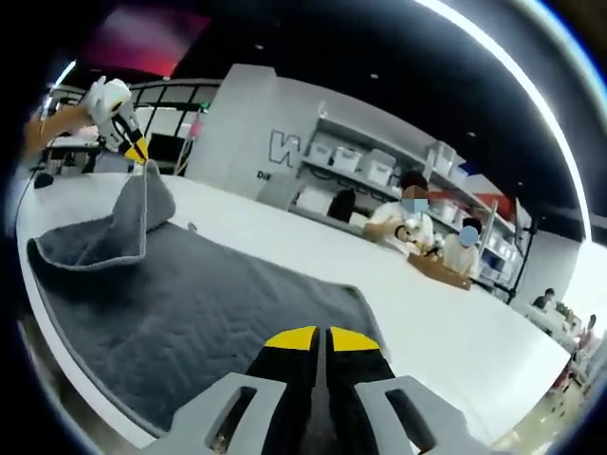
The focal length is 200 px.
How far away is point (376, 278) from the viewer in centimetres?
54.4

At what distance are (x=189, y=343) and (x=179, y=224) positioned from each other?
13.57 inches

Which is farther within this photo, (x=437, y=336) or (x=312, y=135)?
(x=312, y=135)

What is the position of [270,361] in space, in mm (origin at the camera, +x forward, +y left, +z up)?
(72, 19, -54)

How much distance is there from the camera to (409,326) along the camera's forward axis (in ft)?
1.02

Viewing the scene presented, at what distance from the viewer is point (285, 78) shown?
2312 millimetres

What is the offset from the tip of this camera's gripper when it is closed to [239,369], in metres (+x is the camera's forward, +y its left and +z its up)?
(0.005, 0.074, -0.056)

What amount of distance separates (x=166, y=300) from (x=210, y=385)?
0.11m

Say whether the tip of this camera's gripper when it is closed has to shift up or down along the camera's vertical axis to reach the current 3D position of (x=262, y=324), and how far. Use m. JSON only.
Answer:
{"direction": "down", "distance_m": 0.044}

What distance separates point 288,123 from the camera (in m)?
2.50

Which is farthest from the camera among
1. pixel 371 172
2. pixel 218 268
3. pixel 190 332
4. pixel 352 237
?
pixel 371 172

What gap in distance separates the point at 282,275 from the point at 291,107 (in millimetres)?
2856

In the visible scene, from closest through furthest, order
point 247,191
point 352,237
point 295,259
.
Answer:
point 295,259 → point 352,237 → point 247,191

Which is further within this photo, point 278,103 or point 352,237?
point 278,103

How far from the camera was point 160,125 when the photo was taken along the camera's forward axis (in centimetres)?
261.9

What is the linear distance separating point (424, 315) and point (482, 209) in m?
3.61

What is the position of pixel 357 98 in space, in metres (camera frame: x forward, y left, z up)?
(2.529, -0.666, 2.151)

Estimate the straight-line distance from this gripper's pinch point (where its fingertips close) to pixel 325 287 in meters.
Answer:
0.24

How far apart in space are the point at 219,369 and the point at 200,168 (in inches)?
118.26

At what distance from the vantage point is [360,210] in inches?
107.38

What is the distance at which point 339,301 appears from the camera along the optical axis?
32.5 cm

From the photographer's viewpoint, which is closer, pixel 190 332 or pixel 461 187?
pixel 190 332

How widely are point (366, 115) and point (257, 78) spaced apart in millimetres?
1775

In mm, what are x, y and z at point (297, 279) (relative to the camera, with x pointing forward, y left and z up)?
(359, 30, -78)

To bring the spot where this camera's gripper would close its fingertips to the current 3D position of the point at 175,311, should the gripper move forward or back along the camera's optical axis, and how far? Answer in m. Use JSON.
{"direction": "forward", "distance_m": 0.032}

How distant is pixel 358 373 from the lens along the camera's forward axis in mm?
64

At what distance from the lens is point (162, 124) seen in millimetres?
2622
